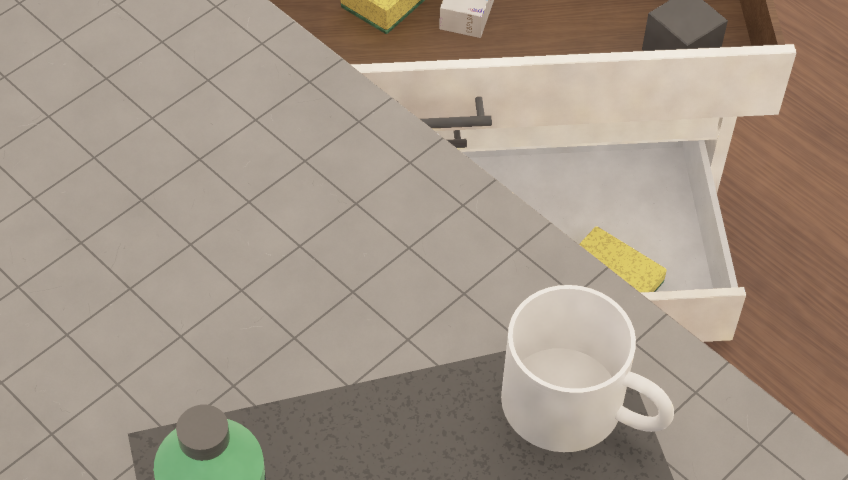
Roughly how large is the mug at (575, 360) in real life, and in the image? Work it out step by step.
Actual size ≈ 10.9 cm
Edge pixels: (557, 286), (597, 443)
Size in pixels = √((597 − 557)² + (443 − 286)²) = 162 px
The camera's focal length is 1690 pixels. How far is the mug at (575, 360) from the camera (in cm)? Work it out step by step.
Depth = focal length × actual size / size in pixels = 1690 × 10.9 / 162 = 113.7 cm
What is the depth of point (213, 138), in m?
1.29
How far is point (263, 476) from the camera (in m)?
1.02
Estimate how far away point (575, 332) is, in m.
1.16
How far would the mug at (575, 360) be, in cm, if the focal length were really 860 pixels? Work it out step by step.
Depth = focal length × actual size / size in pixels = 860 × 10.9 / 162 = 57.9 cm
